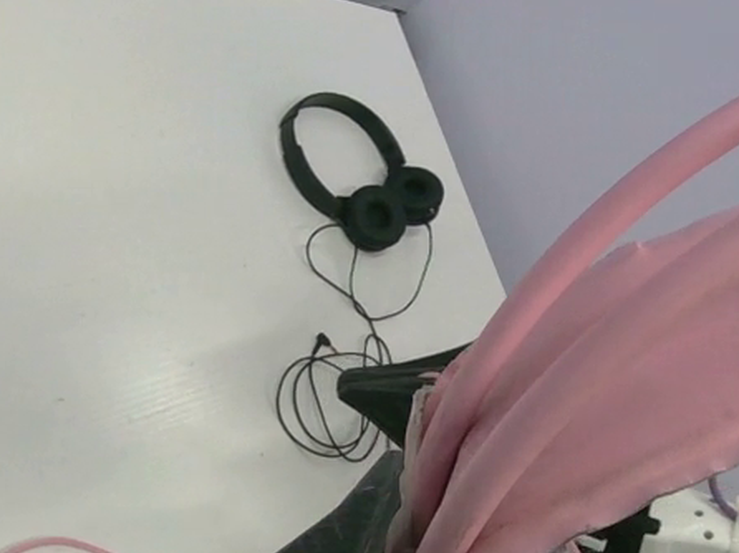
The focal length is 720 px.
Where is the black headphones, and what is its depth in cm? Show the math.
Location: (395, 204)
Opposite edges: (291, 108), (409, 226)
Size in the image = sqrt((409 - 291)^2 + (226 - 108)^2) = 167 px
Actual size: about 17.4 cm
Distance = focal length * actual size / size in the image = 720 * 17.4 / 167 = 75.0 cm
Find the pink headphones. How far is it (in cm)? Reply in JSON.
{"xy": [681, 351], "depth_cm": 8.3}
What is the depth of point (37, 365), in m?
0.490
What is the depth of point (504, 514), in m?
0.087
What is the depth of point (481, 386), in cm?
9.6
